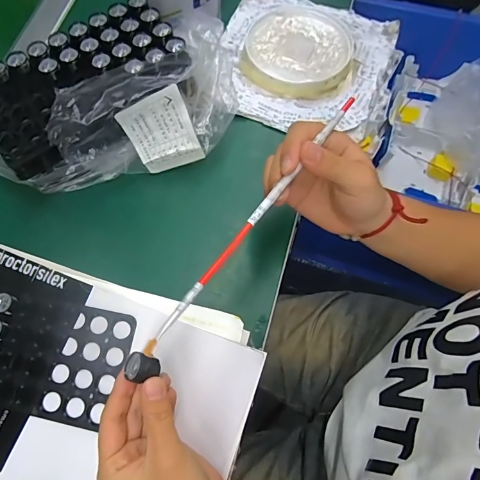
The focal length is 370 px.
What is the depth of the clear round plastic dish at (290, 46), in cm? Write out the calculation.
Opposite edges: (241, 52), (354, 52)
Actual size across the view ≈ 13.0 cm
Size in the image = 354 − 241 = 113 px
Distance from the camera = focal length × actual size ÷ size in the image = 370 × 13.0 ÷ 113 = 42.6 cm
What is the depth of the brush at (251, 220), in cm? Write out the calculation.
Opposite edges: (353, 97), (145, 354)
Actual size across the view ≈ 24.1 cm
Size in the image = √((353 − 145)² + (354 − 97)²) = 331 px
Distance from the camera = focal length × actual size ÷ size in the image = 370 × 24.1 ÷ 331 = 26.9 cm
